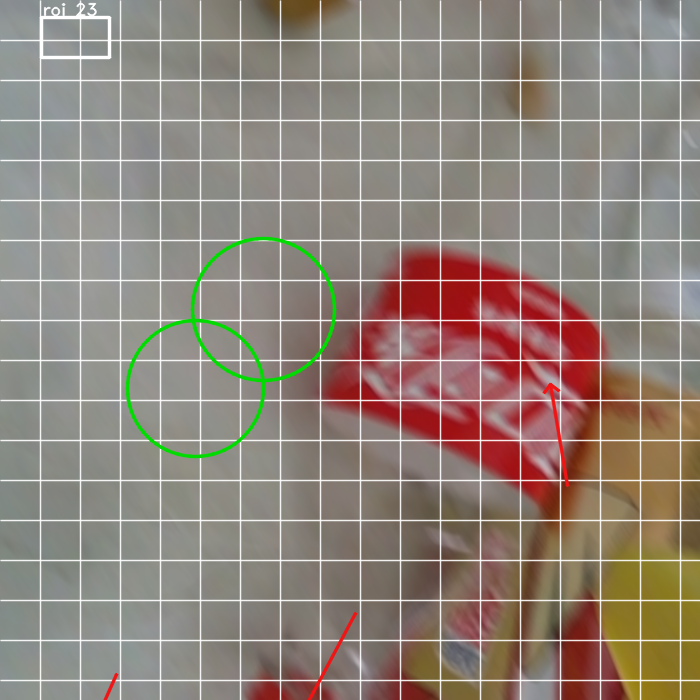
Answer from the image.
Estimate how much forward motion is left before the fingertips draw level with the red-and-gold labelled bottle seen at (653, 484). That'd be 64 mm.
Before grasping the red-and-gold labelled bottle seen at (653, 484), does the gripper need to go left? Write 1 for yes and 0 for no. 0
